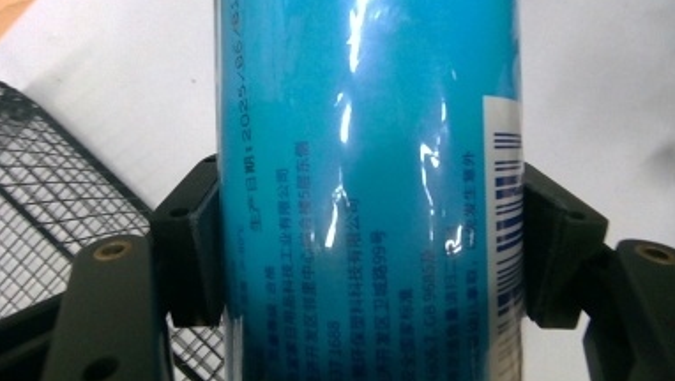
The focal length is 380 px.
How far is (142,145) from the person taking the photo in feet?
0.893

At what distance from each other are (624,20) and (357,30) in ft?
1.001

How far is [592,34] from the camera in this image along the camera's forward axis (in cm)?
27.0

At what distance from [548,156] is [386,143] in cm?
24.9

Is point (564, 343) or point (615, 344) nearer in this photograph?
point (615, 344)

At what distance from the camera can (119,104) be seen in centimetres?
27.3

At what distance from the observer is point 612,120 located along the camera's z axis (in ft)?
0.880

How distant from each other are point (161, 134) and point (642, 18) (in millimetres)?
352

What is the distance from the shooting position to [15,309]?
26.5cm

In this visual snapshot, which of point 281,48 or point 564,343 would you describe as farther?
point 564,343

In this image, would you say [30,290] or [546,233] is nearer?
[546,233]

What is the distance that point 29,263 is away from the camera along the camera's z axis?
26.6cm

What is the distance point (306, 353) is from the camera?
0.067 metres

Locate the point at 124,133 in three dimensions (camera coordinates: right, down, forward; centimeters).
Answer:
(-15.3, -4.1, 27.3)

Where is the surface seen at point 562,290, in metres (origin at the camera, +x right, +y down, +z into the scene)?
(0.046, 0.020, 0.078)

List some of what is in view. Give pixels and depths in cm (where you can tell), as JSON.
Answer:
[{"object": "wire basket", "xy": [22, 214]}, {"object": "blue can", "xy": [368, 187], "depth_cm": 6.3}]

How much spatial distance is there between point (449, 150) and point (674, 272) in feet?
0.144

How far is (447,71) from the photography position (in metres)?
0.063
